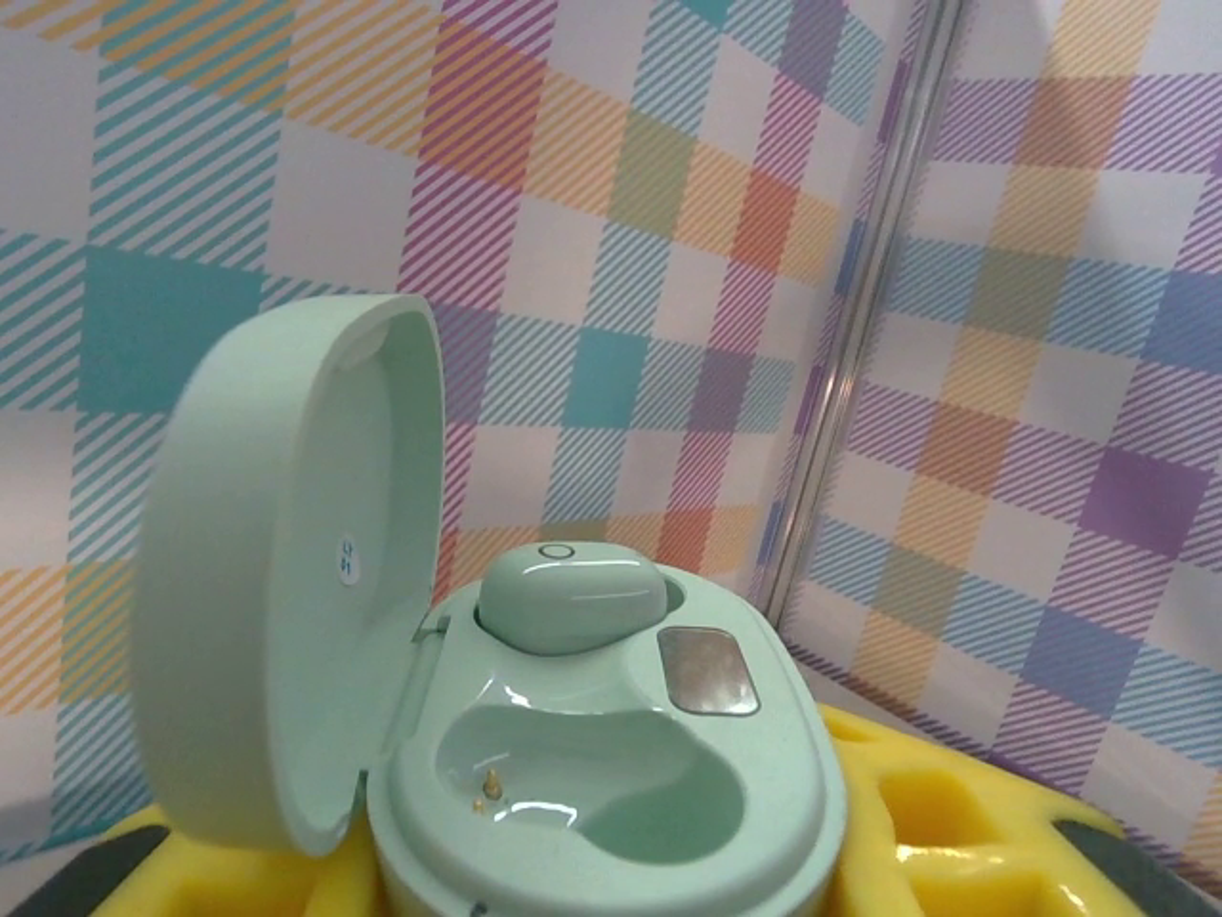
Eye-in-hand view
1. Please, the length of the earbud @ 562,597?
2.1cm
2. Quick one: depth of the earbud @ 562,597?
8.3cm
